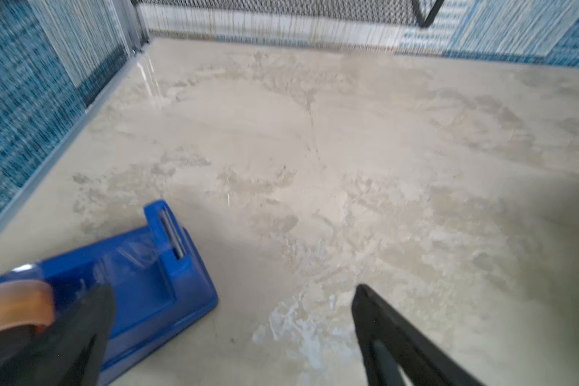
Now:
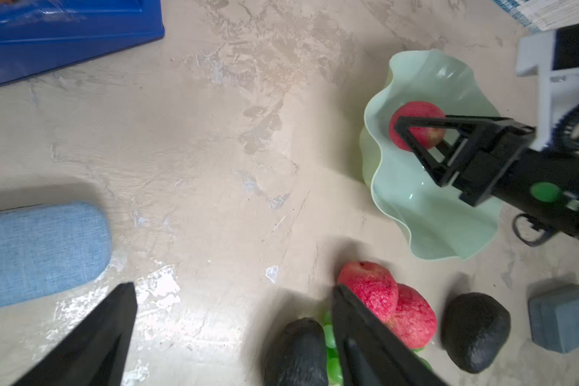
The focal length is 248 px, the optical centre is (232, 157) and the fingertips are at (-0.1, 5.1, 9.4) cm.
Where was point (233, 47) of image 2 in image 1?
[323, 284]
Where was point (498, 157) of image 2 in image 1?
out of view
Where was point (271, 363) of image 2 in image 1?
out of view
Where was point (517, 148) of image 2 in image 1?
out of view
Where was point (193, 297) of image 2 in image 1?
out of view
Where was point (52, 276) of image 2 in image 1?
out of view
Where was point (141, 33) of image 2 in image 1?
[176, 324]
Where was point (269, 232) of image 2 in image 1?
out of view
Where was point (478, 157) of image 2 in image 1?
out of view
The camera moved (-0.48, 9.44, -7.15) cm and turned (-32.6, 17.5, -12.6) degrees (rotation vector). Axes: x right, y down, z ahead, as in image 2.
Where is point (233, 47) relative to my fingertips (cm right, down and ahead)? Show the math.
Match in image 1: (323, 284)
Lens distortion: small, but non-square pixels can throw off triangulation
Depth by eye ≈ 27.8 cm
Right of the camera ≈ 0.2 cm
Down from the camera ≈ -11.6 cm
From the fingertips = (right, down, depth) - fingertips = (0.2, -11.6, 27.8) - (-0.1, 5.1, 9.4) = (0.3, -16.7, 18.4) cm
Would the fingertips close on that exact spot? no
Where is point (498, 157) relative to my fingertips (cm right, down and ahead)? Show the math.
Match in image 1: out of view, so can't triangulate
Depth by eye ≈ 20.4 cm
Right of the camera = (x - centre x) · depth / focal length = (498 - 232) · 20.4 / 248 = 21.9 cm
Down from the camera = (y - centre y) · depth / focal length = (157 - 157) · 20.4 / 248 = 0.0 cm
From the fingertips = (right, down, depth) - fingertips = (21.9, 0.0, 20.4) - (-0.1, 5.1, 9.4) = (22.0, -5.1, 11.0) cm
Would the fingertips close on that exact spot? no
